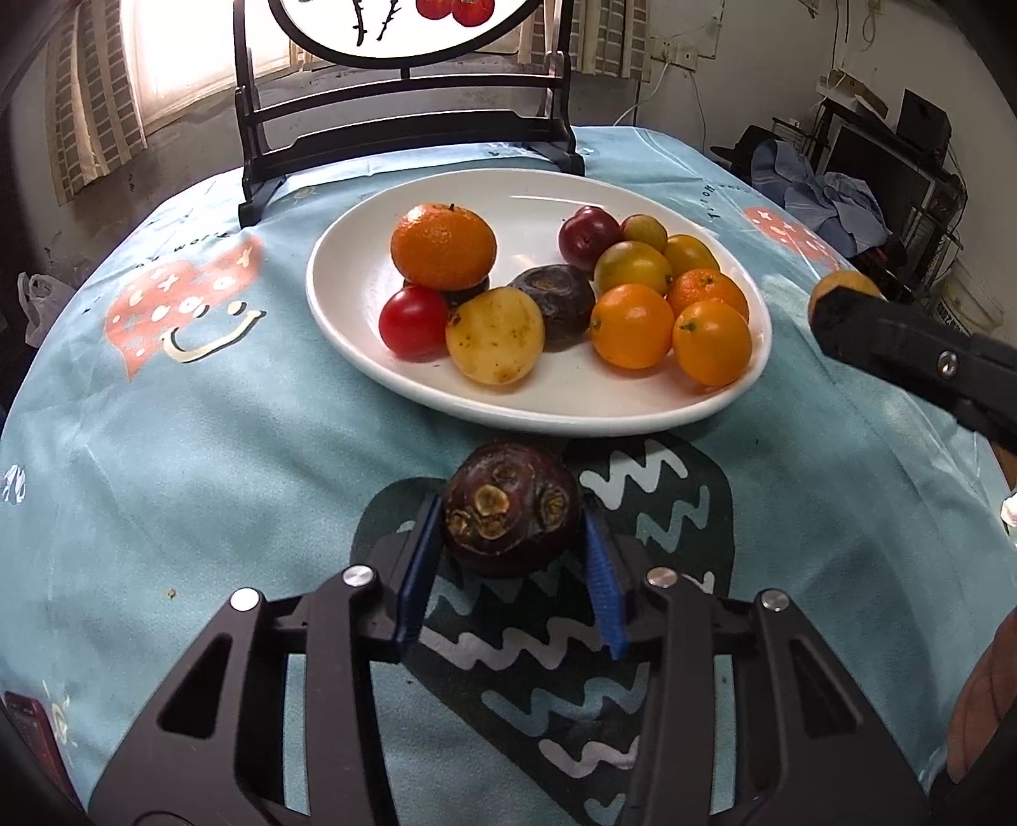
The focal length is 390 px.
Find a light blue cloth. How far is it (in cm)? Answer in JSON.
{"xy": [217, 443], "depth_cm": 14.2}
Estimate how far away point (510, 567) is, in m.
0.10
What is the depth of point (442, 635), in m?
0.11
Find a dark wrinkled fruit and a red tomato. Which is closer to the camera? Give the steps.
Dark wrinkled fruit: at (510, 500), depth ≈ 10.7 cm
Red tomato: at (411, 325), depth ≈ 15.3 cm
Compare the depths: 10.7 < 15.3
Closer: dark wrinkled fruit
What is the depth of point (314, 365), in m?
0.17
